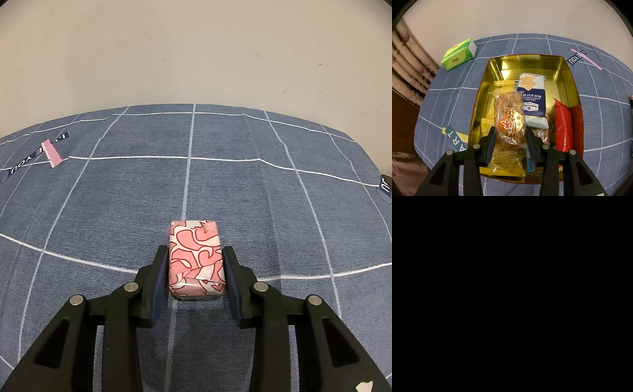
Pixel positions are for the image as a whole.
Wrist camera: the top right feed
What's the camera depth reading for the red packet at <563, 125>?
About 11.5cm.

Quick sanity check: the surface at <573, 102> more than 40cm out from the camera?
No.

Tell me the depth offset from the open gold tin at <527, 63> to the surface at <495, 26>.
About 9.6cm.

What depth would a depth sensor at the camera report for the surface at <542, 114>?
About 13.7cm.

